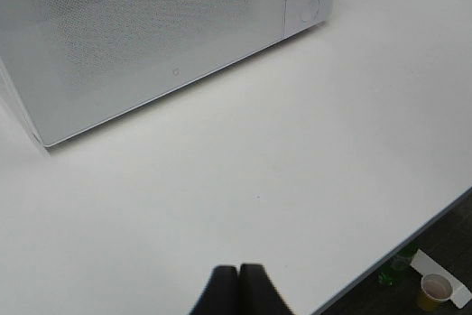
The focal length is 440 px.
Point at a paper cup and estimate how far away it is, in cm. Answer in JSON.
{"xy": [435, 292], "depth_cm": 115.4}
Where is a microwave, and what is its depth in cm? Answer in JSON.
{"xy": [78, 53], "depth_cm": 45.8}
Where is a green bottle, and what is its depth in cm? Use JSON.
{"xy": [392, 273], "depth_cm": 120.4}
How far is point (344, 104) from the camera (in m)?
0.56
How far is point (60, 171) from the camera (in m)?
0.50
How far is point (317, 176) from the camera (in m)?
0.48
